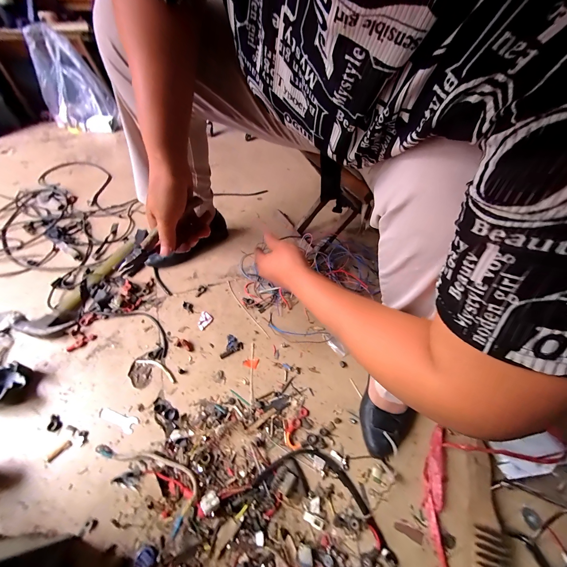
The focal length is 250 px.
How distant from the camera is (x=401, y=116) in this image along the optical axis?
0.546ft

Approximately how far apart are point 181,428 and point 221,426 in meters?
0.073

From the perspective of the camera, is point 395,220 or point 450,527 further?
point 450,527

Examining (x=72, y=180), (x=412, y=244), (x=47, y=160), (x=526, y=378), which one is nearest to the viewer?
(x=526, y=378)

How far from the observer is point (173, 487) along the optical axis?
39.0cm

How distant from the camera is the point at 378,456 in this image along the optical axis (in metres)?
0.419

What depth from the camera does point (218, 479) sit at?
1.304 feet

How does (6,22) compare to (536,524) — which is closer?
(536,524)

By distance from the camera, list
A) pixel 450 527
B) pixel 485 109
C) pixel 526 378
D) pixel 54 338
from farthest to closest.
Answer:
pixel 54 338 → pixel 450 527 → pixel 526 378 → pixel 485 109

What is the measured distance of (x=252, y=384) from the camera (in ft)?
1.618

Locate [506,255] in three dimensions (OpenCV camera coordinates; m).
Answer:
(0.109, -0.014, 0.121)

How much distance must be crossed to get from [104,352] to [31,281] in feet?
0.989

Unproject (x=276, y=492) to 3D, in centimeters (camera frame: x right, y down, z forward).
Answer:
(-1.1, 33.4, 39.4)

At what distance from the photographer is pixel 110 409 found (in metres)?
0.453

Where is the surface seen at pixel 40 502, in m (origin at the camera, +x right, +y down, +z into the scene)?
(-0.370, 0.332, 0.375)

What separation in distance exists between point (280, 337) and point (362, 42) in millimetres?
492

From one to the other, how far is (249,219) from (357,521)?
753mm

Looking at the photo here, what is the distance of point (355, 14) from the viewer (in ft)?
0.429

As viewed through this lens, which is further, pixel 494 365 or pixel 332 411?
pixel 332 411

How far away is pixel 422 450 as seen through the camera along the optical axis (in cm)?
43.9

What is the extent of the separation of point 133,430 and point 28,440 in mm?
168

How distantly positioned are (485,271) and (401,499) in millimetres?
455

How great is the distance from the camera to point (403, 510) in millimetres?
393
